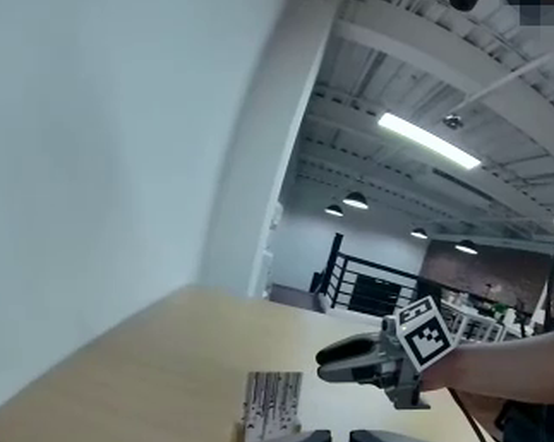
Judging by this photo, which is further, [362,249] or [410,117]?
[362,249]

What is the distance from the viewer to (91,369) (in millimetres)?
398

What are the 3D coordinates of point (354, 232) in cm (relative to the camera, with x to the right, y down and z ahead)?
(118.2, 14.3, 392.4)

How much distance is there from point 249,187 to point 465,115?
234.2 centimetres

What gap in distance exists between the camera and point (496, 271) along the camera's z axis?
327.6 cm

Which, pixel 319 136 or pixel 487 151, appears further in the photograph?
pixel 319 136

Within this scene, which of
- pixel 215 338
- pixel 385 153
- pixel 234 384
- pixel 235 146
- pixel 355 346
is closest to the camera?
pixel 355 346

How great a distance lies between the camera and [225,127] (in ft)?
3.75

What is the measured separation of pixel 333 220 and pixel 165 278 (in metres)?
3.35

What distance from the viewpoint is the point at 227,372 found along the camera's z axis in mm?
507

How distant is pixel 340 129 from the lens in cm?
342.0

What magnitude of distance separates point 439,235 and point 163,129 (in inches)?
174.17

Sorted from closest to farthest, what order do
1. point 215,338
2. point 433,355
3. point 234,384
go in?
point 433,355 → point 234,384 → point 215,338

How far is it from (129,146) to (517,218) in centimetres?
486.4

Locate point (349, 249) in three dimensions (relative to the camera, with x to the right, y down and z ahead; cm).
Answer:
(110.7, 41.3, 391.1)

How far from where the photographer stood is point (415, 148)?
3.07 meters

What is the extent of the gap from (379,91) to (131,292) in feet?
9.15

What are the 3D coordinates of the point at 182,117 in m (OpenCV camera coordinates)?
(-0.270, -0.301, 0.759)

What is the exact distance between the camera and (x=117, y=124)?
1.646 ft

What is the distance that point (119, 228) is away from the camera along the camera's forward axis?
582mm

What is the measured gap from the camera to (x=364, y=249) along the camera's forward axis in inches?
153.03

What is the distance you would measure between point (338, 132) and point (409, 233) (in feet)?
6.23

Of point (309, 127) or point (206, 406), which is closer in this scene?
point (206, 406)
